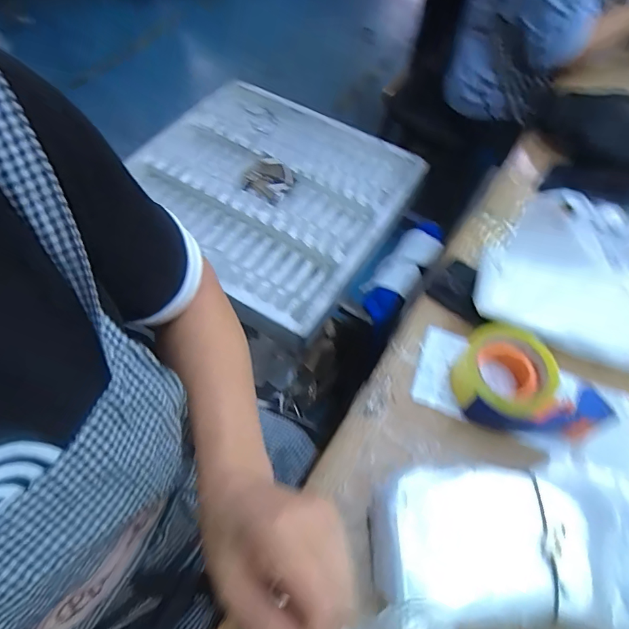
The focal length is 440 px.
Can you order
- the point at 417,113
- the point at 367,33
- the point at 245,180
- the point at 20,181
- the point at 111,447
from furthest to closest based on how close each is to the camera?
1. the point at 367,33
2. the point at 417,113
3. the point at 245,180
4. the point at 111,447
5. the point at 20,181

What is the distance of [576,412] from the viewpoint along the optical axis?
0.470 meters

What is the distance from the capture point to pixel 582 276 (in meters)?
0.551

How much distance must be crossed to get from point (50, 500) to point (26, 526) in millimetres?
15

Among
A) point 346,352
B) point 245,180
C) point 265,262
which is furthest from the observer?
point 346,352

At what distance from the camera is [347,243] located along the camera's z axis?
904 millimetres

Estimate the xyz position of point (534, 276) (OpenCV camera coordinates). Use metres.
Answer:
(0.290, -0.050, 0.582)

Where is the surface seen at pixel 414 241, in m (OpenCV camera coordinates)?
(0.225, -0.165, 0.996)

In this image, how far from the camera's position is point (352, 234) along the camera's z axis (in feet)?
3.015

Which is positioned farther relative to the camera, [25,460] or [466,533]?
[466,533]

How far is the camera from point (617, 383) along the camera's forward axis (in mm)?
520

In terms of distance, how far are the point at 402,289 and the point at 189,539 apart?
64.6 centimetres

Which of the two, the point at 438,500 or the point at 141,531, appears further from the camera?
the point at 438,500

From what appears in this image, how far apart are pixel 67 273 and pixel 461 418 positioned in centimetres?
43.5

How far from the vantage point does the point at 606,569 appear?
14.56 inches

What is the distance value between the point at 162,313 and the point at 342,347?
0.764m

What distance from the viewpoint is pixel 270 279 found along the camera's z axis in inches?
33.52

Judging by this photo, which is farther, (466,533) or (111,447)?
(466,533)

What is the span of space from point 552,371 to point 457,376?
0.104 metres

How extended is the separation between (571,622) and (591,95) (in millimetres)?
791

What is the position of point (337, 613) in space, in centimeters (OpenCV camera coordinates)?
(1.1, 14.9, 22.0)

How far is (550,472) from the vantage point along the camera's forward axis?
42.1cm

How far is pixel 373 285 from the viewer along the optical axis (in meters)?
0.954
